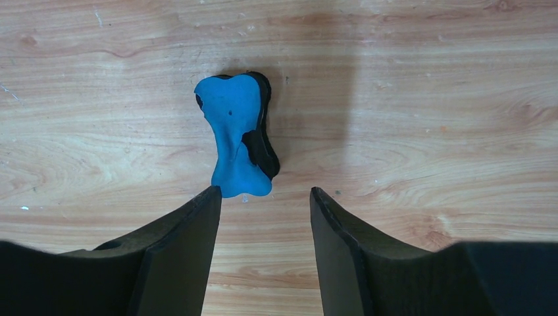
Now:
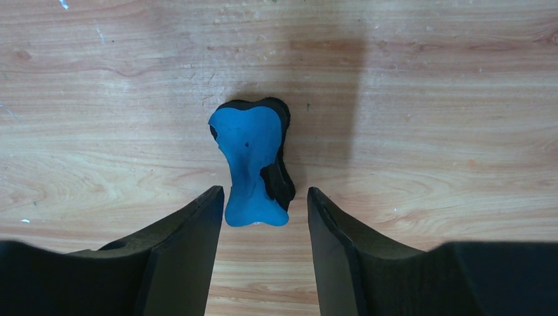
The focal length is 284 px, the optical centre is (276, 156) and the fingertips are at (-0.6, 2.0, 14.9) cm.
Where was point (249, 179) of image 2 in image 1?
[233, 147]
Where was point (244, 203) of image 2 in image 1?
[229, 172]
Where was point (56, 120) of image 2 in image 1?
[57, 102]
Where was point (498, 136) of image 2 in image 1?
[464, 101]
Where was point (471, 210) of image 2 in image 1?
[448, 178]
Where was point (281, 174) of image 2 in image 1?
[265, 145]
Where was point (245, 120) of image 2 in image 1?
[228, 89]
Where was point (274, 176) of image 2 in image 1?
[256, 144]
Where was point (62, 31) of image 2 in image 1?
[65, 17]
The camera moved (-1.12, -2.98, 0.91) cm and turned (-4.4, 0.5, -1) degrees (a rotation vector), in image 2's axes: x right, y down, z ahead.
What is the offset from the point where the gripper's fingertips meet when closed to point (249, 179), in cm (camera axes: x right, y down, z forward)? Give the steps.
Same point in image 1: (233, 147)
Lens distortion: small
With the camera's turn undone = (233, 147) rotated by (4.4, -0.5, 1) degrees = (231, 124)
Disparity in y = 124 - 179 = -55 px
Pixels from centre = 124 - 156 = -32 px
Depth = (focal length * move down - pixels from centre * move ahead) / disparity = (284 * (-2.98) - (-32) * 0.91) / (-55) = (-846.32 - (-29.12)) / (-55) = -817.2 / (-55) = 14.9 cm
Right of the camera = (x - centre x) * depth / focal length = (249 - 276) * 14.9 / 284 = -1.4 cm
Down from the camera = (y - centre y) * depth / focal length = (179 - 156) * 14.9 / 284 = 1.2 cm
Offset = (right, down, depth) - fingertips = (-1.4, 1.2, 14.9) - (-0.6, 2.0, 14.9) = (-0.8, -0.8, 0.0) cm
Between the fingers? maybe
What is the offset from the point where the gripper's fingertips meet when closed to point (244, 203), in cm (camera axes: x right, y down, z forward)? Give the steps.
Same point in image 1: (229, 172)
Lens distortion: small
With the camera's turn undone = (229, 172) rotated by (4.4, -0.5, 1) degrees = (226, 149)
Disparity in y = 149 - 203 = -54 px
Pixels from centre = 149 - 156 = -7 px
Depth = (focal length * move down - pixels from centre * move ahead) / disparity = (284 * (-2.98) - (-7) * 0.91) / (-54) = (-846.32 - (-6.37)) / (-54) = -839.95 / (-54) = 15.6 cm
Right of the camera = (x - centre x) * depth / focal length = (244 - 276) * 15.6 / 284 = -1.8 cm
Down from the camera = (y - centre y) * depth / focal length = (203 - 156) * 15.6 / 284 = 2.6 cm
Offset = (right, down, depth) - fingertips = (-1.8, 2.6, 15.6) - (-0.6, 2.0, 14.9) = (-1.2, 0.6, 0.7) cm
Between the fingers? yes
